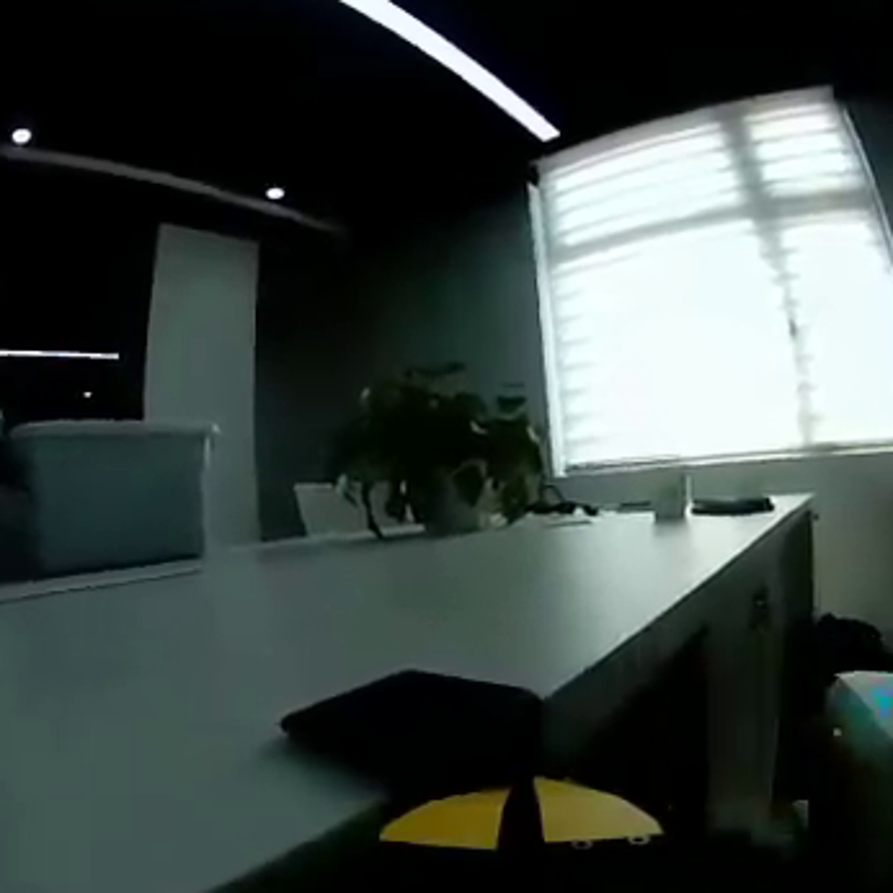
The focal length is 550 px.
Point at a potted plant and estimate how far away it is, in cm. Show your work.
Position in the image: (442, 452)
Edges: (334, 449), (540, 449)
Span in pixels = 540 - 334 = 206 px
Actual span ≈ 39.4 cm
Depth = focal length · actual span / span in pixels = 550 · 39.4 / 206 = 105.2 cm
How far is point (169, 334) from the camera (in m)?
2.509
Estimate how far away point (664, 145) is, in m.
2.250
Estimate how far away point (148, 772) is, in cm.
10.0
